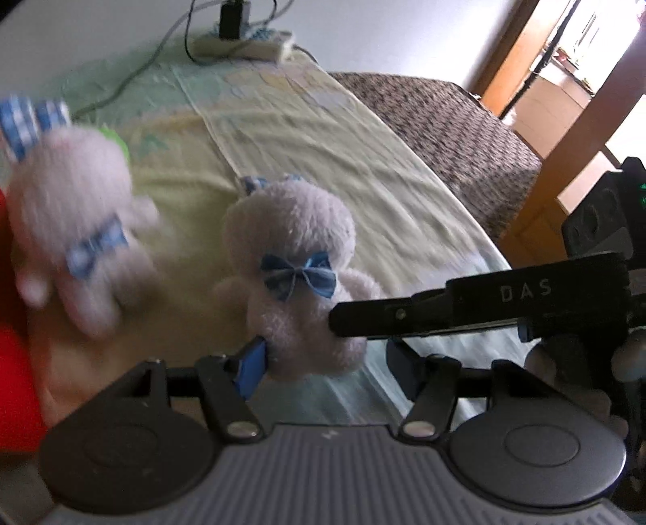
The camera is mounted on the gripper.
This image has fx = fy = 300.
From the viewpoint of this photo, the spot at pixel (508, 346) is 23cm away.
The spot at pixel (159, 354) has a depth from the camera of 16cm.
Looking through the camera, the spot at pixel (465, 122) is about 73cm away.
